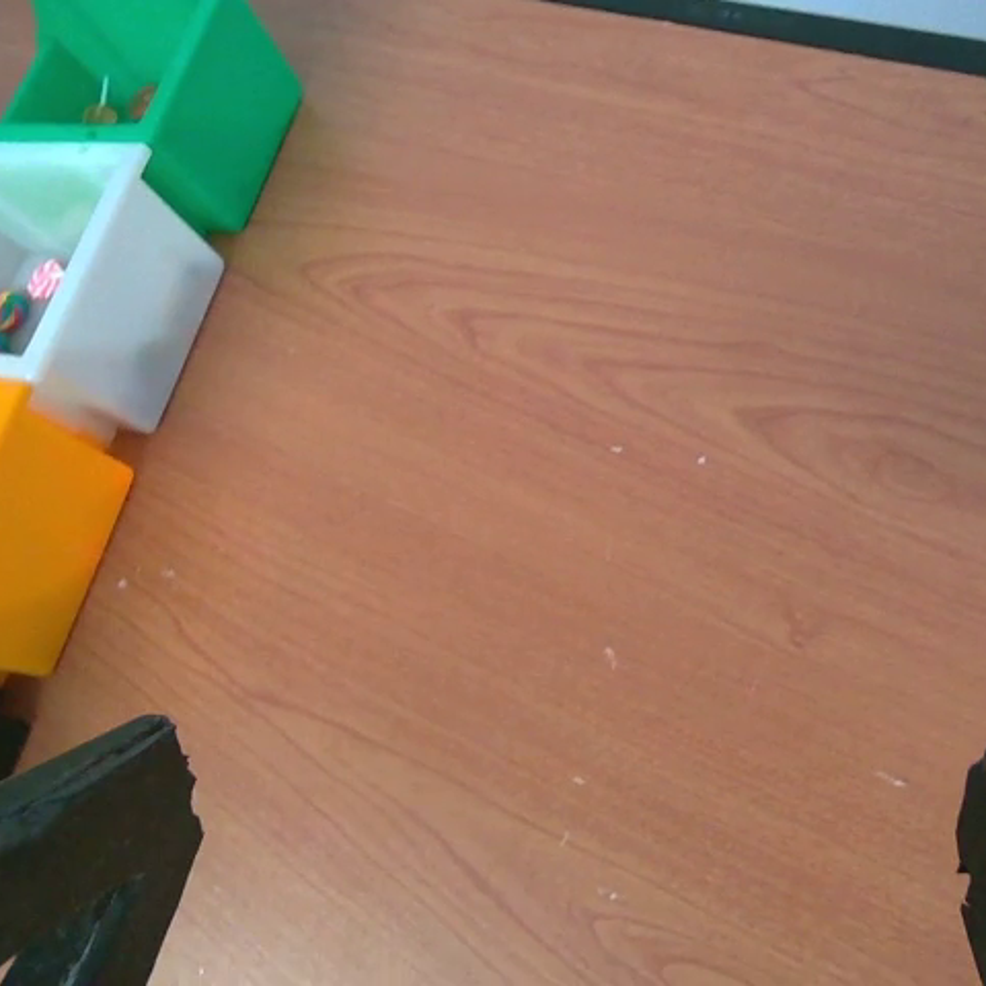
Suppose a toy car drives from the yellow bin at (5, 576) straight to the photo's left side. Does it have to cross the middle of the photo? no
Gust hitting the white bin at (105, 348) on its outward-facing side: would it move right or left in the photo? right
